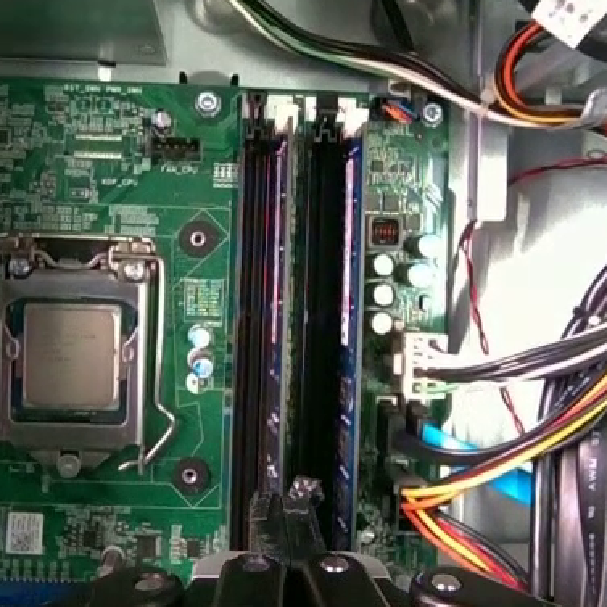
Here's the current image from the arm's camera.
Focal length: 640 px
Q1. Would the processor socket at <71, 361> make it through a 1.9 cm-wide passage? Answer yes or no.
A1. no

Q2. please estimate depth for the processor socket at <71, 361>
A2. about 19.6 cm

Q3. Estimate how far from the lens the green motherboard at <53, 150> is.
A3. about 20.3 cm

